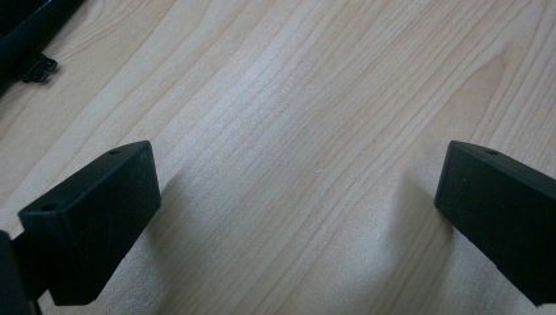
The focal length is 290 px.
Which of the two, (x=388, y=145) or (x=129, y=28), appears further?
(x=129, y=28)

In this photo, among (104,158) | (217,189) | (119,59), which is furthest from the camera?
(119,59)

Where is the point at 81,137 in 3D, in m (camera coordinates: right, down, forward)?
(-0.072, -0.008, 0.104)

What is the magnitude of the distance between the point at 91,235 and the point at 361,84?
101mm

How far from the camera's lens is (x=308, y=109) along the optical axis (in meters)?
0.11

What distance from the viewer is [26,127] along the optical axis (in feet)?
0.34

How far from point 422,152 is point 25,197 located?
138 millimetres

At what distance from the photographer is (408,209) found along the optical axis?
95mm

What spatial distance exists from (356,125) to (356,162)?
0.01 metres

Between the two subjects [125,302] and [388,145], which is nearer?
[125,302]

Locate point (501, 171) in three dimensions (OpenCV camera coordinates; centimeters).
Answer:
(5.2, 0.3, 6.5)

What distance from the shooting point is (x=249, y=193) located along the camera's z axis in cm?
9.6

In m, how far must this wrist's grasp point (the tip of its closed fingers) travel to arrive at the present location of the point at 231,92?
0.04

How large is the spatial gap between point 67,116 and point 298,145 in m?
0.09

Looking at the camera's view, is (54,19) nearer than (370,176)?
No

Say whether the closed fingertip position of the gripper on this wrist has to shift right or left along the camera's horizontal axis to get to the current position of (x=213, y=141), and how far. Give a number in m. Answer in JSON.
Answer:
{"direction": "left", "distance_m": 0.033}

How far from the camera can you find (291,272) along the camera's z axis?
0.09 meters

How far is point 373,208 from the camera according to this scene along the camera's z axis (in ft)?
0.31

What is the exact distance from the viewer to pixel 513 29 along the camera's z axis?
0.415 feet

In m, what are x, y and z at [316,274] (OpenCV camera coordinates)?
(0.012, 0.036, 0.087)

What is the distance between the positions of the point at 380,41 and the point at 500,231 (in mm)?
88

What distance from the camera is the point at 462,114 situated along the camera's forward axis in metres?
0.11

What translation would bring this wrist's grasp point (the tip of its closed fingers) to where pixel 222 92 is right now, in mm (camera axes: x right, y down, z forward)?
(-32, -28, 0)

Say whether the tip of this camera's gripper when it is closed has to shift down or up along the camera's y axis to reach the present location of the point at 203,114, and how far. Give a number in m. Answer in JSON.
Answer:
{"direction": "up", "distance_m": 0.018}

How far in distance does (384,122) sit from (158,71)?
9.2 centimetres

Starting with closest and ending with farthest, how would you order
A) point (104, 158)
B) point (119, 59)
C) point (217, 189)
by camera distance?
point (104, 158) < point (217, 189) < point (119, 59)

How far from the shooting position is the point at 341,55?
119 millimetres
